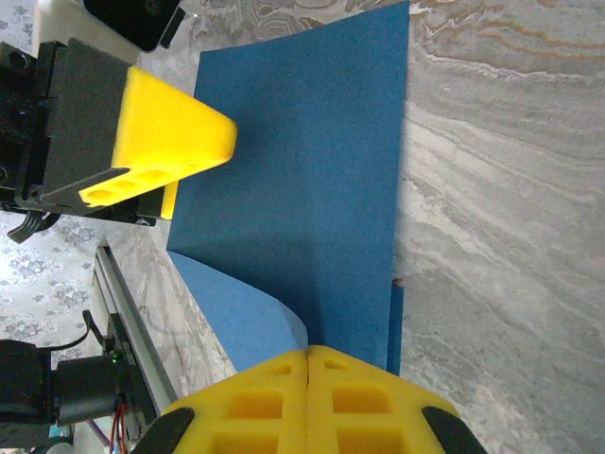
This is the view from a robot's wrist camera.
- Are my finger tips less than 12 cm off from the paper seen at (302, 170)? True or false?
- True
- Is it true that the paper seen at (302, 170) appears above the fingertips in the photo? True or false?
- True
